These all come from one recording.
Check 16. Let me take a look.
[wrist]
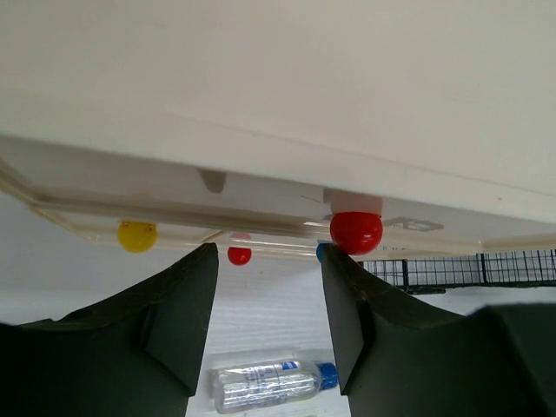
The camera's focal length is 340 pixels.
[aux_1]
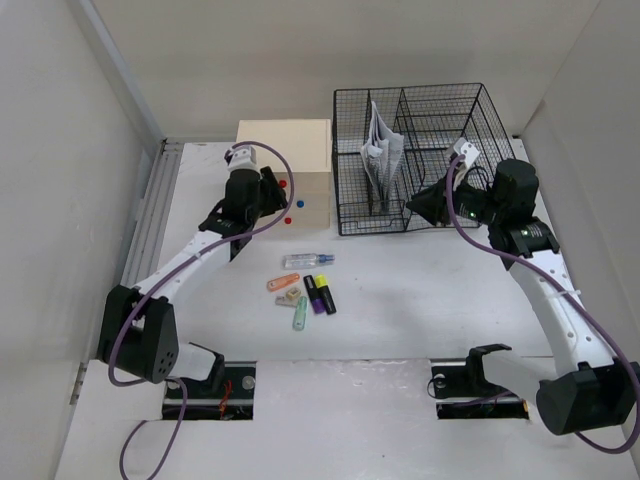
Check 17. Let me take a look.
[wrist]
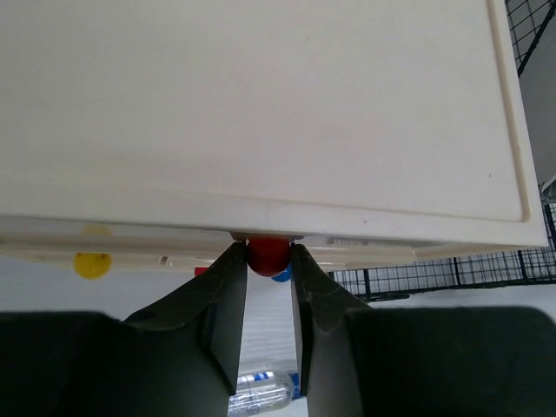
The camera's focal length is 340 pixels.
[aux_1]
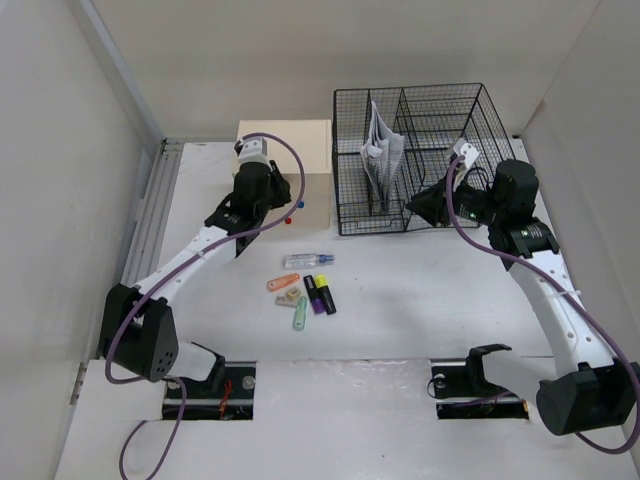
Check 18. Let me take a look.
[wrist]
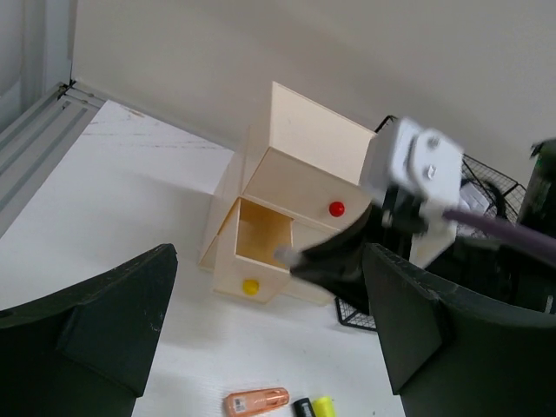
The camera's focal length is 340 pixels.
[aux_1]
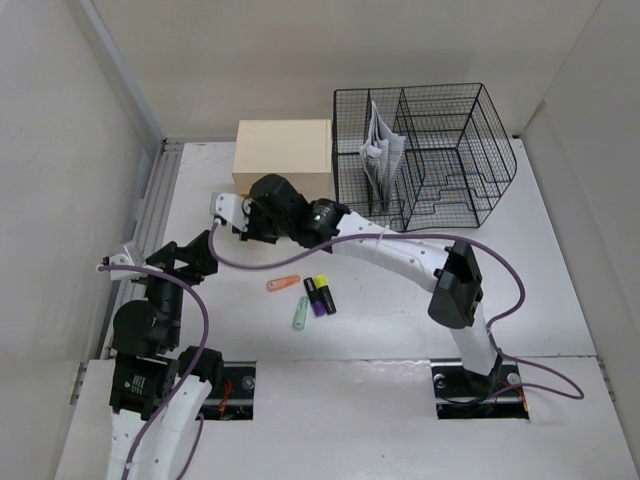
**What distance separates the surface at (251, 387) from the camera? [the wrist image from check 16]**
296mm.

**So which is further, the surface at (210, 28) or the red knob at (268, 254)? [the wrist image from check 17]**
The red knob at (268, 254).

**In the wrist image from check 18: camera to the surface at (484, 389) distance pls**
64mm.

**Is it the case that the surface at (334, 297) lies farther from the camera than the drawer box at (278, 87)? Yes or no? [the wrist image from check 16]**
Yes.

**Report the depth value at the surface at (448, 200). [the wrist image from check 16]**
95mm.

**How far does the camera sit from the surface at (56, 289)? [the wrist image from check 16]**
254mm.

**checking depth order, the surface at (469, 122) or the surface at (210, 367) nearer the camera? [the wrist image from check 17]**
The surface at (210, 367).

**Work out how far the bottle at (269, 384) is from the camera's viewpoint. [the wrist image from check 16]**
302mm.

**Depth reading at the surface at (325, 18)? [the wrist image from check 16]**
84mm.

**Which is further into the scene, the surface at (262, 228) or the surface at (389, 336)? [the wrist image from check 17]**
The surface at (262, 228).

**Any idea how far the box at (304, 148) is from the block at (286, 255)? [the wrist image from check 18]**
144mm.

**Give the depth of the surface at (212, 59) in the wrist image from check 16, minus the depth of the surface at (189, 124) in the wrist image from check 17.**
-28mm.

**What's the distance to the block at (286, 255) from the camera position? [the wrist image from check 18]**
305mm.

